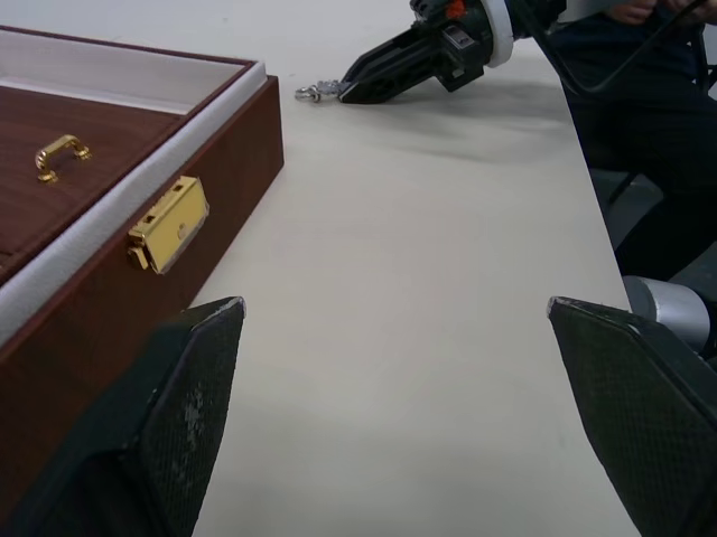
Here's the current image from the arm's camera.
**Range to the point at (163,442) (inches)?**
2.3 inches.

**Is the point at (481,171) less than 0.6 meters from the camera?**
Yes.

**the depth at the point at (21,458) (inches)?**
4.1 inches.

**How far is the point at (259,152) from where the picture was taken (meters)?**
0.213 meters.

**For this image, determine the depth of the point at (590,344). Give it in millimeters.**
83 millimeters.

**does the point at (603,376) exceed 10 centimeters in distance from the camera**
No.

